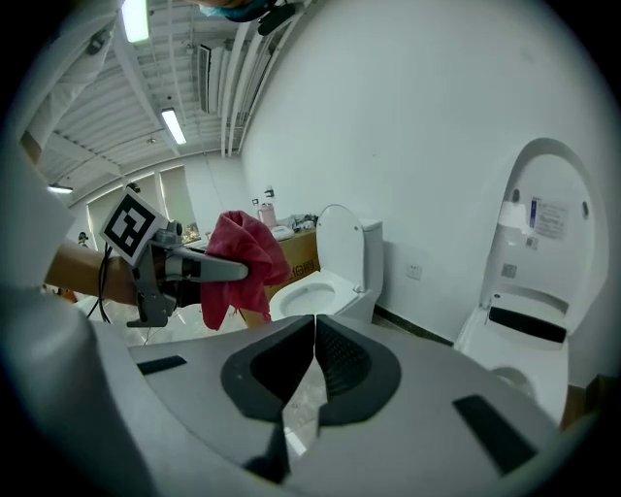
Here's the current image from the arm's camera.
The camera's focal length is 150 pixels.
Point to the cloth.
(246,240)

